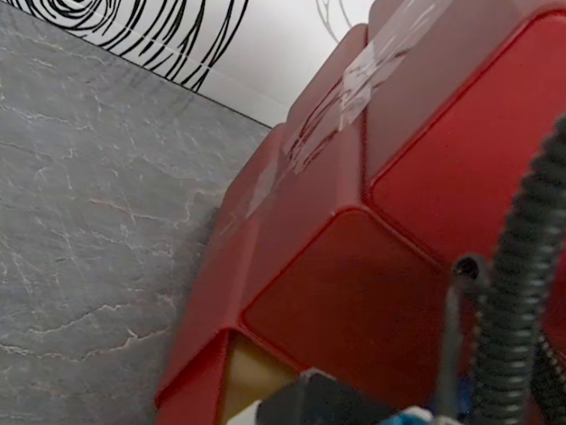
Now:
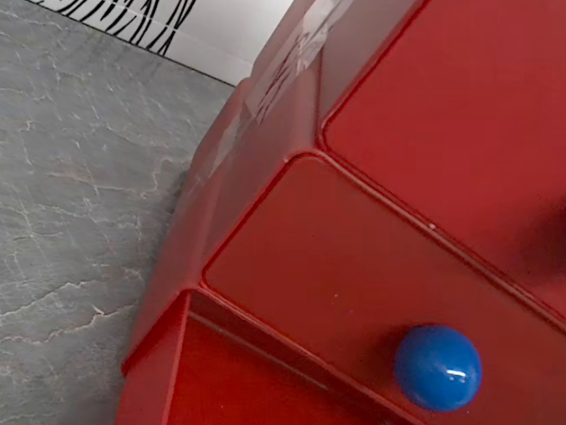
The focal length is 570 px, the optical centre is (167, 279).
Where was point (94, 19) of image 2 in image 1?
[133, 55]
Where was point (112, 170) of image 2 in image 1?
[147, 199]
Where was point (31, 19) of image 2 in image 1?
[75, 52]
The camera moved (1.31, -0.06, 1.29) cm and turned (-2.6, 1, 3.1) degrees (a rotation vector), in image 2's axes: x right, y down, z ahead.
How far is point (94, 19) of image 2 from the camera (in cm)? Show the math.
Same point in image 1: (133, 55)
Lens distortion: small, but non-square pixels can throw off triangulation
Depth by eye ≈ 51.0 cm
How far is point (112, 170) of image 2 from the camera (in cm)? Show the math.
Same point in image 1: (147, 199)
Lens distortion: small, but non-square pixels can throw off triangulation
Depth by eye ≈ 37.7 cm
